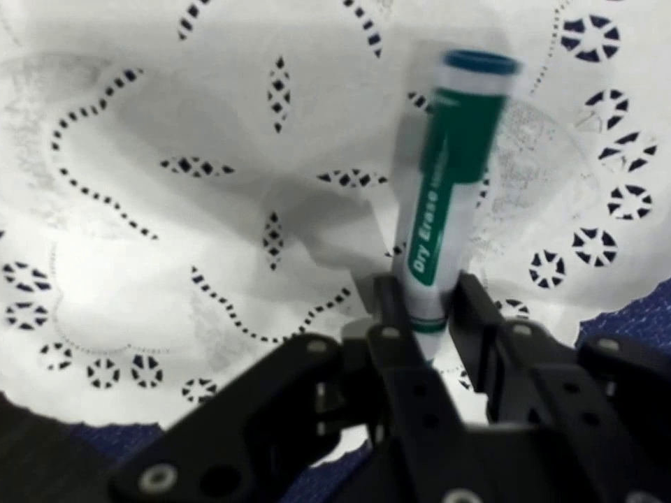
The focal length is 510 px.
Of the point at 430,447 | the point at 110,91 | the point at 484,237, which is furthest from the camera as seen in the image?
the point at 484,237

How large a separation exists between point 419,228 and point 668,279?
93mm

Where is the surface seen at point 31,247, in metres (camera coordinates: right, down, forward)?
(-0.095, -0.001, 0.160)

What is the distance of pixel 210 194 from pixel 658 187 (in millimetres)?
136

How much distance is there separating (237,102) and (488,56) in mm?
68

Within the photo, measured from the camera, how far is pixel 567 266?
17.0 centimetres

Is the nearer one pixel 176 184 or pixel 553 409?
pixel 553 409

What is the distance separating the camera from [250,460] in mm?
89

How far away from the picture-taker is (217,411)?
9.8cm

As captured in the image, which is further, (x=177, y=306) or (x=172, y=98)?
(x=177, y=306)

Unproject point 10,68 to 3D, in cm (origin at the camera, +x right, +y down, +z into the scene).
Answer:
(-8.8, -4.9, 13.8)

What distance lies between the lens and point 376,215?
0.160 metres

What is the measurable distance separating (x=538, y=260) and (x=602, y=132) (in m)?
0.043

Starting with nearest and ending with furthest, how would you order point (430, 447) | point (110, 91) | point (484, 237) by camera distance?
point (430, 447) < point (110, 91) < point (484, 237)

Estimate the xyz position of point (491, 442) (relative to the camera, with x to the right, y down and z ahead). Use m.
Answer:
(0.028, 0.034, 0.092)

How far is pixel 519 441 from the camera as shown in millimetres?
93

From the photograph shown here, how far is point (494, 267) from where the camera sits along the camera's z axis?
6.71 inches

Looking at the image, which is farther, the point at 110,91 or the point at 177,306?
the point at 177,306

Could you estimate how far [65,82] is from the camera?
0.459 feet

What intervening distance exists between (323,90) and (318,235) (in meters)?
0.045

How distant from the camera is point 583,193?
0.160m

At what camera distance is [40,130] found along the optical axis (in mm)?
145

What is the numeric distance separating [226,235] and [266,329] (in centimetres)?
3.7
